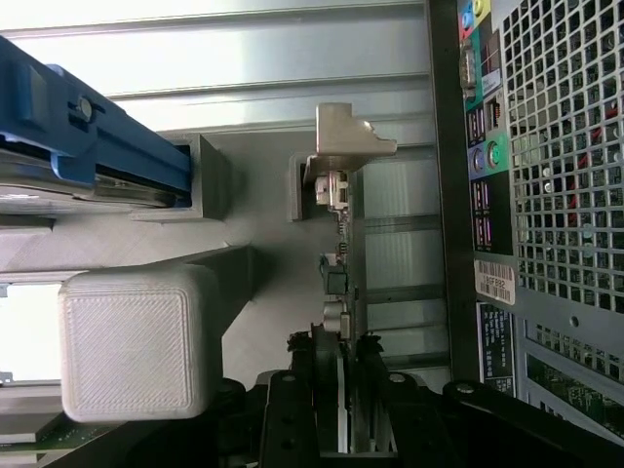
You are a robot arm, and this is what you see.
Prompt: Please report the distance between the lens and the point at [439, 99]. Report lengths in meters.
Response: 0.197 m

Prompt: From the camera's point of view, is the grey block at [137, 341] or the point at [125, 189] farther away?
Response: The point at [125, 189]

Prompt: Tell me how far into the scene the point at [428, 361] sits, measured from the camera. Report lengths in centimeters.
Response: 22.0 cm

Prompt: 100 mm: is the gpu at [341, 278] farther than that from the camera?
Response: Yes

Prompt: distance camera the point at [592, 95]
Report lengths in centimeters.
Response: 11.6 cm

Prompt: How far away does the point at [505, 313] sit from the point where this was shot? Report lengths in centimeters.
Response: 20.3 cm

